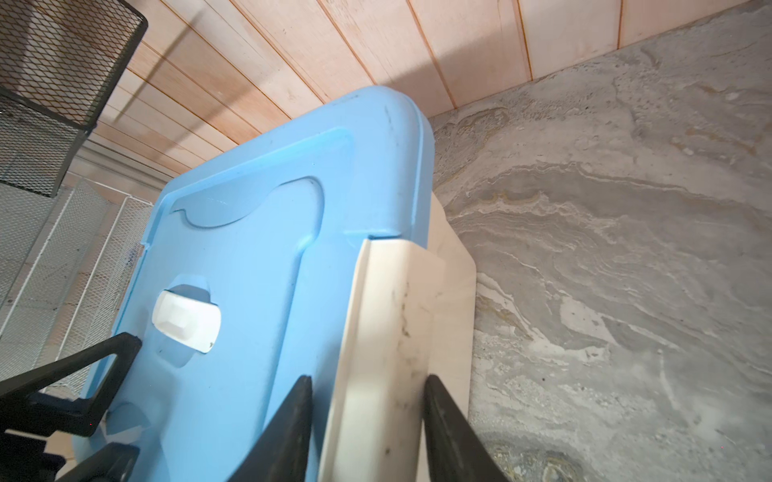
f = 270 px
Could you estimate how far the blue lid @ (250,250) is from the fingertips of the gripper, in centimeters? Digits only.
9.6
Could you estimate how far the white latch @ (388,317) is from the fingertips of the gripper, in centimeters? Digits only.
3.3
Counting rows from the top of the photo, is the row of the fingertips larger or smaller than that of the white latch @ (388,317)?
larger
